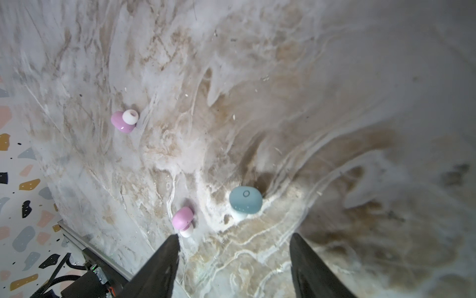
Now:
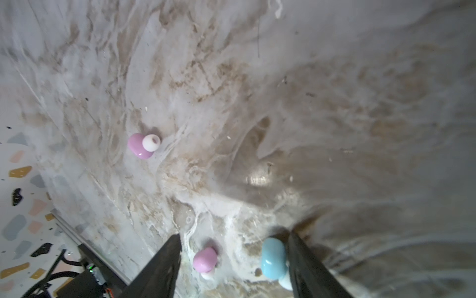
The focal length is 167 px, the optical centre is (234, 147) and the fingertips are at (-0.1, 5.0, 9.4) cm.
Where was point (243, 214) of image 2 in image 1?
[206, 164]
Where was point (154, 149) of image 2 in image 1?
[133, 122]
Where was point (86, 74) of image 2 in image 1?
[79, 72]
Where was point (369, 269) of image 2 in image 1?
[301, 182]
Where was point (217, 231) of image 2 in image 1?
[190, 188]
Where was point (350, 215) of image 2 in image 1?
[278, 135]
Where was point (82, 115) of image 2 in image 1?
[78, 112]
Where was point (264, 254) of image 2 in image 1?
[227, 198]
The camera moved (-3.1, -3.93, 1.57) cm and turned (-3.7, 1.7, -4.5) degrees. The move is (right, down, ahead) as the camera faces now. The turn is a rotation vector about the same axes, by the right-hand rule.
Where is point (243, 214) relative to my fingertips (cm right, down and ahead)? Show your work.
In image 1: (206, 164)
Lens distortion: small
Without the rotation = (206, 164) rotated by (3.7, -1.7, 4.5) degrees = (200, 151)
Parallax in y = 151 - 214 = -63 px
Pixels from centre = 151 - 147 = 4 px
Depth = (focal length · move down - pixels from centre · move ahead) / parallax = (167 · (-3.93) - 4 · 1.57) / (-63) = (-656.31 - 6.28) / (-63) = -662.59 / (-63) = 10.5 cm
Right of the camera ≈ 0.5 cm
Down from the camera ≈ 3.9 cm
Offset = (right, down, depth) - fingertips = (0.5, 3.9, 10.5) - (-0.1, 5.0, 9.4) = (0.6, -1.1, 1.1) cm
Between the fingers? maybe
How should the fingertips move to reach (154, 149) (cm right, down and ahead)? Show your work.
In image 1: (133, 122)
Lens distortion: small
Without the rotation = (133, 122) rotated by (3.7, -1.7, 4.5) degrees = (127, 102)
Parallax in y = 102 - 149 = -47 px
Pixels from centre = 102 - 147 = -45 px
Depth = (focal length · move down - pixels from centre · move ahead) / parallax = (167 · (-3.93) - (-45) · 1.57) / (-47) = (-656.31 - (-70.65)) / (-47) = -585.66 / (-47) = 12.5 cm
Right of the camera = (x - centre x) · depth / focal length = (154 - 234) · 12.5 / 167 = -6.0 cm
Down from the camera = (y - centre y) · depth / focal length = (149 - 147) · 12.5 / 167 = 0.1 cm
Offset = (right, down, depth) - fingertips = (-6.0, 0.1, 12.5) - (-0.1, 5.0, 9.4) = (-5.9, -4.9, 3.1) cm
Between the fingers? no
